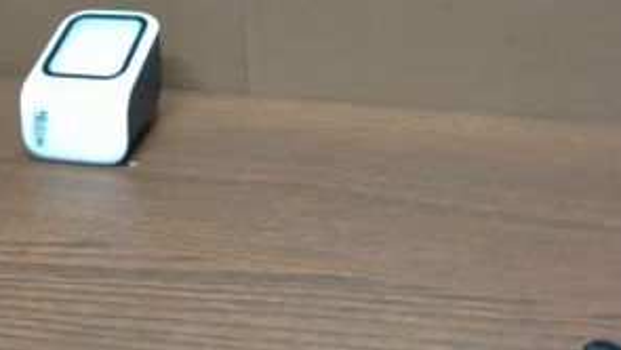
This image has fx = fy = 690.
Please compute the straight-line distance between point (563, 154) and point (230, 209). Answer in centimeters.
about 27.0 centimeters
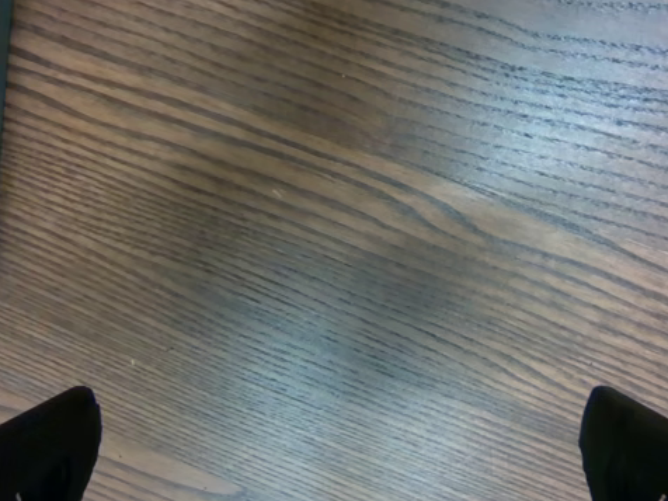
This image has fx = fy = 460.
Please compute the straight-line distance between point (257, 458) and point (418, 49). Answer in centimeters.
about 17.7 centimeters
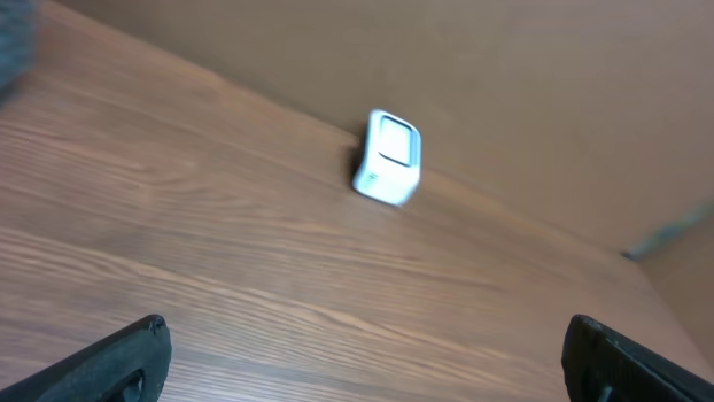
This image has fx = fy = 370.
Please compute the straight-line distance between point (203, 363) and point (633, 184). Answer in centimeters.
about 90.2 centimeters
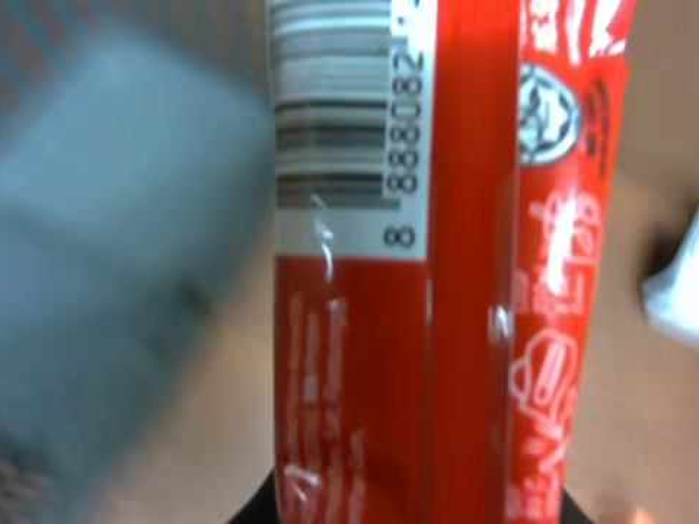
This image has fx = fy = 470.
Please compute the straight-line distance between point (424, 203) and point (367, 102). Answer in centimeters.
about 1.5 centimeters
